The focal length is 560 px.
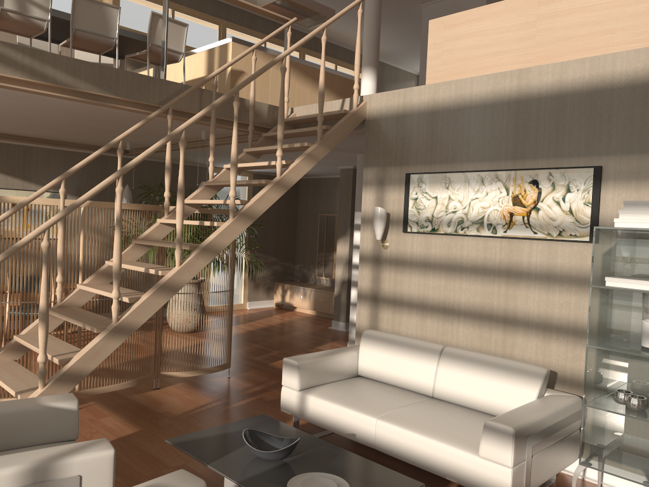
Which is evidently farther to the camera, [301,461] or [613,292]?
[613,292]

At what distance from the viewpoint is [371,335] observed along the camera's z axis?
4330mm

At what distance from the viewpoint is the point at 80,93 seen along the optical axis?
4.31 meters

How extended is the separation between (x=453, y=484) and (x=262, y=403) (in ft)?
6.20

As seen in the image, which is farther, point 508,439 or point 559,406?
point 559,406

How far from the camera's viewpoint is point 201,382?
5317 mm

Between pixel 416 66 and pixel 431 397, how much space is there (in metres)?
9.90

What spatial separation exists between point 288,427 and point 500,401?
4.35 ft

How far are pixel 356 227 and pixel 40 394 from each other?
4.21 m

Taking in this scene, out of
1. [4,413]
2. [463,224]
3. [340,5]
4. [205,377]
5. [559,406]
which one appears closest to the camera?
[4,413]

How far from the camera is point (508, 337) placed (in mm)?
3997

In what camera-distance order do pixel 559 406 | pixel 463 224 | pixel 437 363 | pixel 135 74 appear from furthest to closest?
pixel 135 74 → pixel 463 224 → pixel 437 363 → pixel 559 406

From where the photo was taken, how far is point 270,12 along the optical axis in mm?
5496

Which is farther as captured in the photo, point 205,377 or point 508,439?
point 205,377

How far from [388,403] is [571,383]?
1209 millimetres

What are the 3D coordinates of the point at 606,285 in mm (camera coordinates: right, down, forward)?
(1504, 225, 3000)

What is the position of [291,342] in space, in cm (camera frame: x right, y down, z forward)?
(-42, 128, 729)

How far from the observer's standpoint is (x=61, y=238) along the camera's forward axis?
4097 millimetres

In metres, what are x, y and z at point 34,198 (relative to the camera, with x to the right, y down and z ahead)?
(-2.04, -0.31, 3.96)

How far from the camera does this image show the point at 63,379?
10.6ft

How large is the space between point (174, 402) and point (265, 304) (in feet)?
17.9

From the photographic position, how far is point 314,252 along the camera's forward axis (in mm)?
10224

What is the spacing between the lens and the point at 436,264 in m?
4.43
